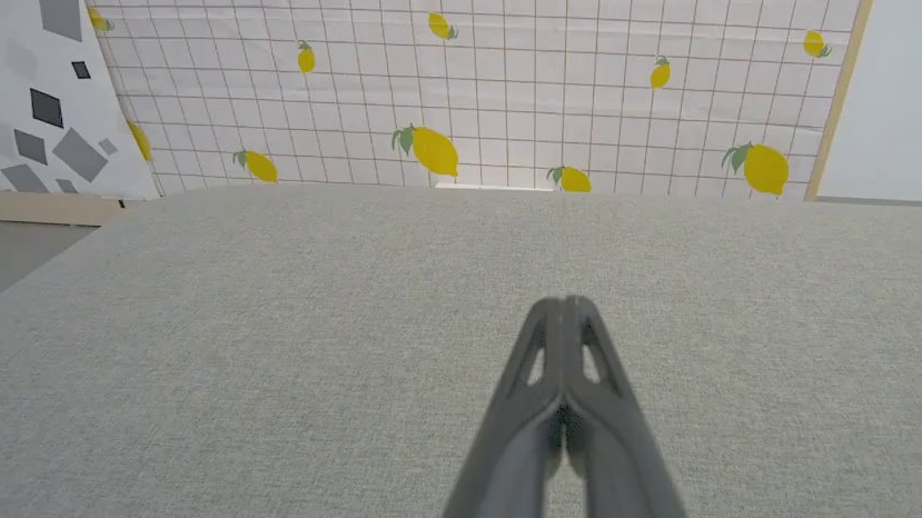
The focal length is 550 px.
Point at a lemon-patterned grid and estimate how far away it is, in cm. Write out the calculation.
Position in the image: (544, 43)
Edge pixels: (103, 48), (846, 48)
Apparent size = 846 - 103 = 743 px
True size: about 125.6 cm
Distance = focal length * true size / apparent size = 550 * 125.6 / 743 = 93.0 cm
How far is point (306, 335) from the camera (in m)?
0.31
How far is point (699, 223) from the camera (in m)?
0.42
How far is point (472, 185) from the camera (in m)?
1.03
